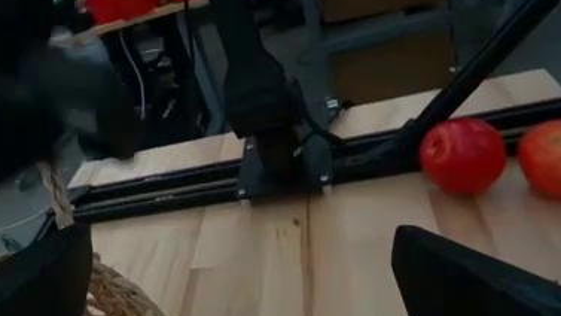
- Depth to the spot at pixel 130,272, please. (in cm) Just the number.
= 59
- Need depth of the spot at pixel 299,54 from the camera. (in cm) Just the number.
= 297
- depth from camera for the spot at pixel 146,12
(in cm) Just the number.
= 197
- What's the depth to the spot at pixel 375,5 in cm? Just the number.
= 219
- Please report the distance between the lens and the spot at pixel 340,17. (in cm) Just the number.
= 223
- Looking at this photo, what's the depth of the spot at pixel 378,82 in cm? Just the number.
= 227
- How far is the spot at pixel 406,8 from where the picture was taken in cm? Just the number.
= 220
